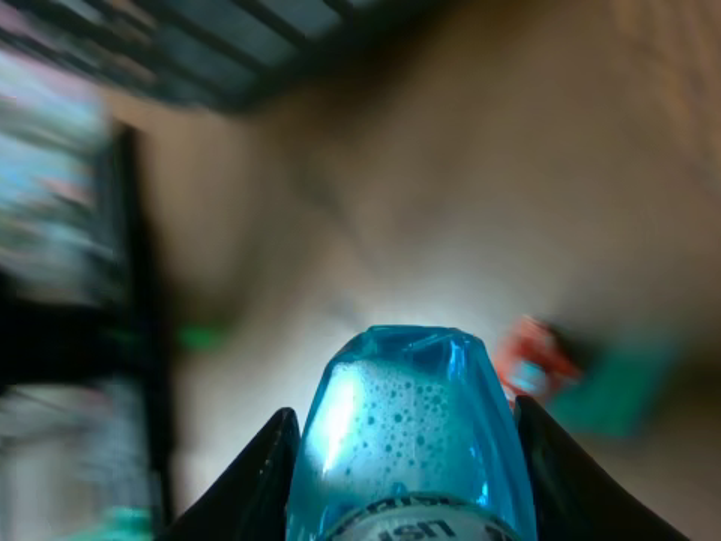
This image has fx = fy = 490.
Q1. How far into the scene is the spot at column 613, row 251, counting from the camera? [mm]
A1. It's 230 mm away.

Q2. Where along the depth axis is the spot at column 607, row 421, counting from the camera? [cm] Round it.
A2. Approximately 22 cm.

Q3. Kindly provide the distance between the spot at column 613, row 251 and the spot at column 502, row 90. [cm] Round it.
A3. approx 11 cm

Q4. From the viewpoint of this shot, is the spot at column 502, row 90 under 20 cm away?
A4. No.

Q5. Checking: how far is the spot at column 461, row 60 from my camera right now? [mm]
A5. Roughly 292 mm.

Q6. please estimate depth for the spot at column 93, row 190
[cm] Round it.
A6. That's 46 cm.

